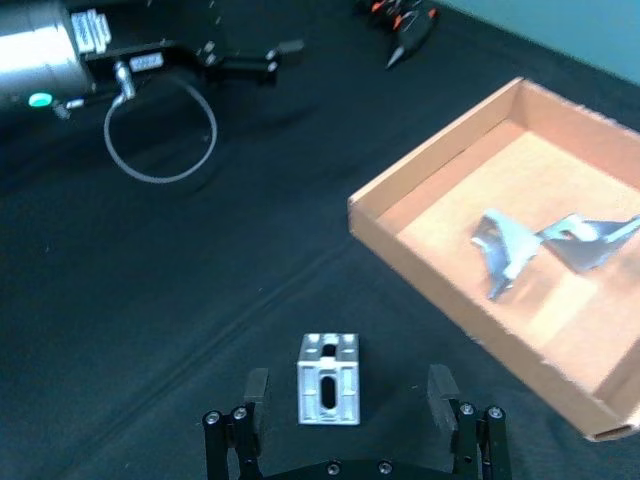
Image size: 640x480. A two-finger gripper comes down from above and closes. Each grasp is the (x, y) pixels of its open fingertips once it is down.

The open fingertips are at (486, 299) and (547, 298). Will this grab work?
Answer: No

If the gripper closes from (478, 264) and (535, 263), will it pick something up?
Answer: Yes

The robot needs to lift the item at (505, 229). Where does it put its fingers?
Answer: [[472, 264], [539, 259]]

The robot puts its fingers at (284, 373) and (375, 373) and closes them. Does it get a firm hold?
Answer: Yes

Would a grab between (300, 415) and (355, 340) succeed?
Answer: No

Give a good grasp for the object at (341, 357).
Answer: [[284, 376], [375, 376]]

